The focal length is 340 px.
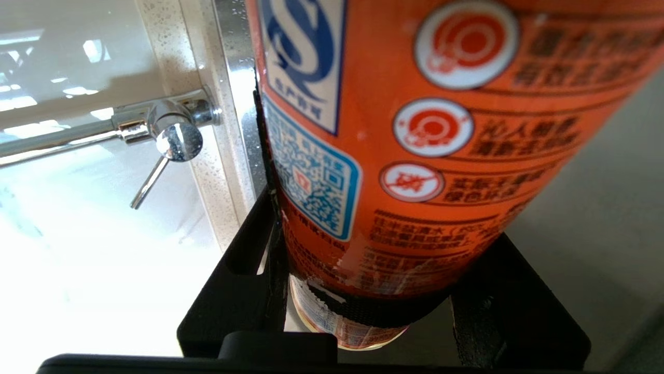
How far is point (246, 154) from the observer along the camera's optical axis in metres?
0.44

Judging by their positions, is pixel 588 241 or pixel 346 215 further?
pixel 588 241

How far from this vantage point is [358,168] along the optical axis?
57 millimetres

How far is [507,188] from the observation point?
5.8 centimetres

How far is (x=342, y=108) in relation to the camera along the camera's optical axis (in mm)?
51

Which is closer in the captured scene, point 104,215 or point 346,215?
point 346,215

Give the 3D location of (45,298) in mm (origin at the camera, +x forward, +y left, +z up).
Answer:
(493, 423, -157)

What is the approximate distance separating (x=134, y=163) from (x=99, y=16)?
0.609 feet

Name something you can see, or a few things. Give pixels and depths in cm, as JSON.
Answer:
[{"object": "orange dish-soap bottle", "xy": [415, 156], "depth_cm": 5.3}]

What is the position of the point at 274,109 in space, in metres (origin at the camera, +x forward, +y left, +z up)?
(0.061, 0.011, 0.015)

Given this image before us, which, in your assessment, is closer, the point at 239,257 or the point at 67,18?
the point at 239,257

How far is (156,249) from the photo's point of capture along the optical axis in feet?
1.83

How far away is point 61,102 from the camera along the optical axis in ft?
1.28

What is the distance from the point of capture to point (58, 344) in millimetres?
539

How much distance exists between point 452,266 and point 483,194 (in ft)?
0.09

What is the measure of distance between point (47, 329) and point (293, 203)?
2.147 ft

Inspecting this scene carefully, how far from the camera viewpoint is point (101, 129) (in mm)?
381

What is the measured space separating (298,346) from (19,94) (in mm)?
475
